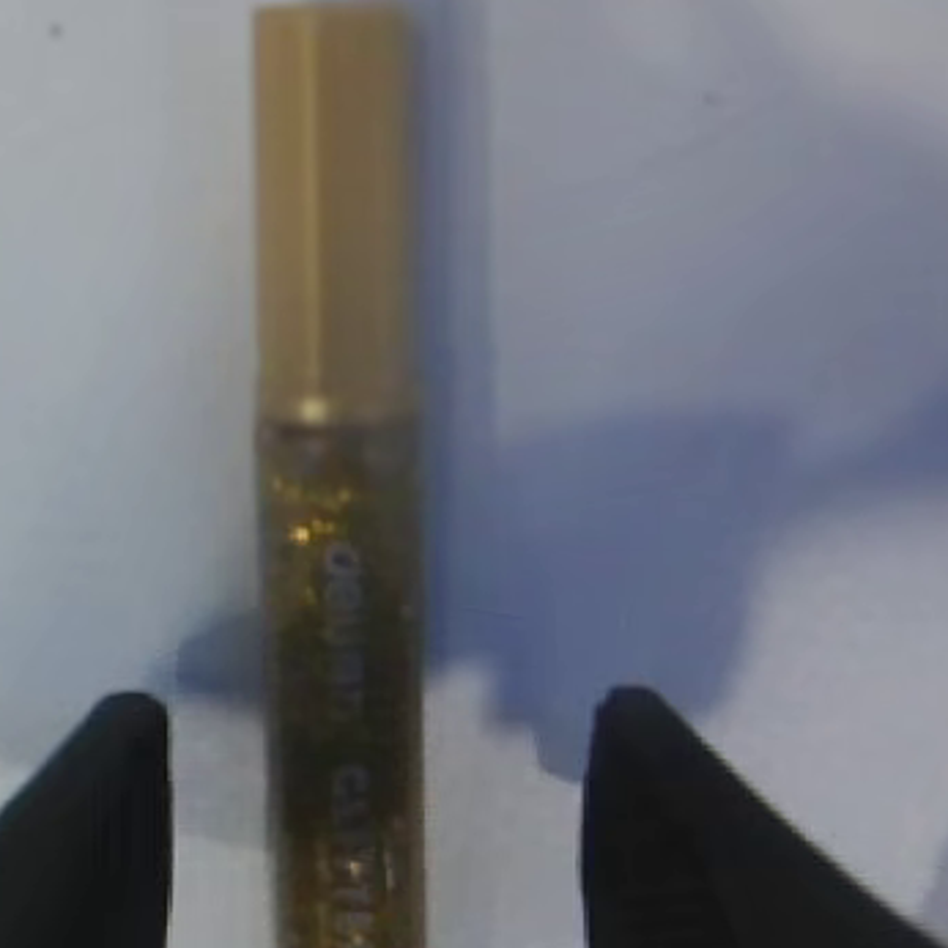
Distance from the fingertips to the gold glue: 1.4 centimetres.
